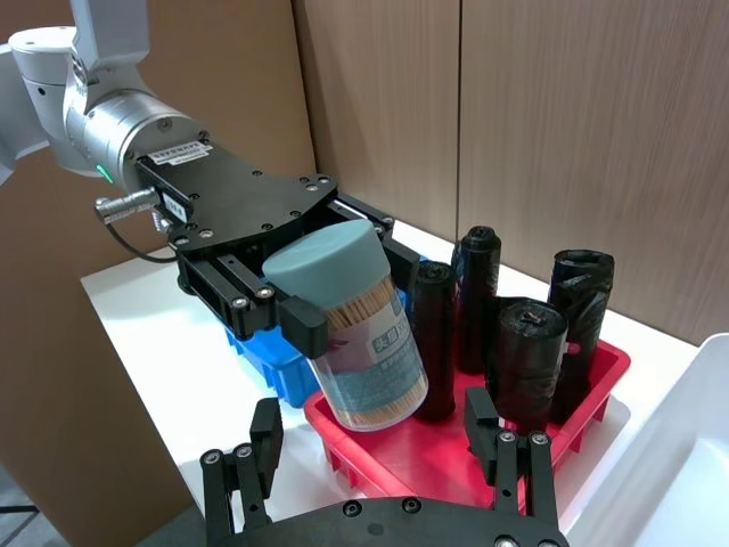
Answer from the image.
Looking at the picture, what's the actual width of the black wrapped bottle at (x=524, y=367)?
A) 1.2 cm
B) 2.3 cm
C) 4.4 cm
C

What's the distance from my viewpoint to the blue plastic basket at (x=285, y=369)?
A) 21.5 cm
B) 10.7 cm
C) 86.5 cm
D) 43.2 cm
D

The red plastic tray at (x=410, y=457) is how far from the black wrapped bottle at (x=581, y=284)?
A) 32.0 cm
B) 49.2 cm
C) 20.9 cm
C

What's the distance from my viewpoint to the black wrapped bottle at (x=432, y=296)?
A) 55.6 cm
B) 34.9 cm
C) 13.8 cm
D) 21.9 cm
B

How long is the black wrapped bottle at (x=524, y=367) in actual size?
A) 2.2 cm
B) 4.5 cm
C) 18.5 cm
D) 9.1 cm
D

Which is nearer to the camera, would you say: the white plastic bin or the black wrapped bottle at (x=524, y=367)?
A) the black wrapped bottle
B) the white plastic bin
A

